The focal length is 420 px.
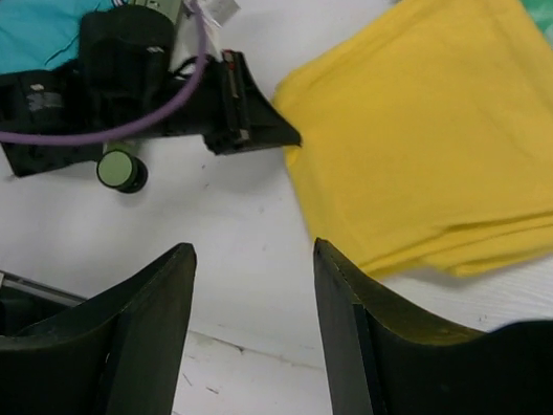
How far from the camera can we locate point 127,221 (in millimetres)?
588

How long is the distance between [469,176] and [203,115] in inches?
9.90

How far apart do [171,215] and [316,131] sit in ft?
0.770

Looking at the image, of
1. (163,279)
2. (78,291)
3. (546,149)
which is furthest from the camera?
(78,291)

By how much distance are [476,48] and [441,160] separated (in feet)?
0.357

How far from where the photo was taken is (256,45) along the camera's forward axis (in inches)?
21.56

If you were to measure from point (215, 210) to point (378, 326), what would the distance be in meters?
0.464

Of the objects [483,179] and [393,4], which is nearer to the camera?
[483,179]

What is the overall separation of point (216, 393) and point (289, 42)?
437mm

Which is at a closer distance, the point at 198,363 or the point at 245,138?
the point at 245,138

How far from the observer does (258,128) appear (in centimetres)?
43.3

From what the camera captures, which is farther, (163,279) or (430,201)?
(430,201)

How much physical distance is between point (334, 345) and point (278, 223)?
0.383 meters

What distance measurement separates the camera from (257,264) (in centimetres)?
48.9

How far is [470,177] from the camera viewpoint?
373mm

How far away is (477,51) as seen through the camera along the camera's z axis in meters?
0.381

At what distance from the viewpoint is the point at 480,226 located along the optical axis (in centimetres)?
36.0

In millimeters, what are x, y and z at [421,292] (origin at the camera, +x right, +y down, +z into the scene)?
(142, 83, 408)

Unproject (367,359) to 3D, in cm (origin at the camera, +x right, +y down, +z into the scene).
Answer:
(1.5, 2.6, 7.0)

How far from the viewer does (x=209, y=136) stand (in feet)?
1.395

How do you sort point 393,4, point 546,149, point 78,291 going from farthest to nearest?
point 78,291 > point 393,4 > point 546,149

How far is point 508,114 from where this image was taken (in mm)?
366

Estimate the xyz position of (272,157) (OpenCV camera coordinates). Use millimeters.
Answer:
(-5, -61, 506)
